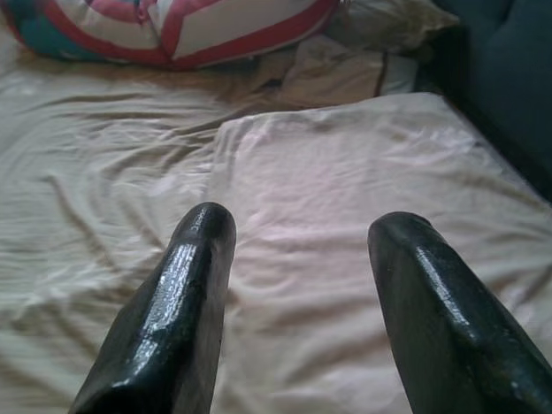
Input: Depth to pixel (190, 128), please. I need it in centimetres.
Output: Approximately 72.2 cm
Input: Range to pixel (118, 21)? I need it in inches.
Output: Approximately 32.4 in
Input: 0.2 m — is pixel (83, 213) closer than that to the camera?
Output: No
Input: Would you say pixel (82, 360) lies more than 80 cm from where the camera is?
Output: No
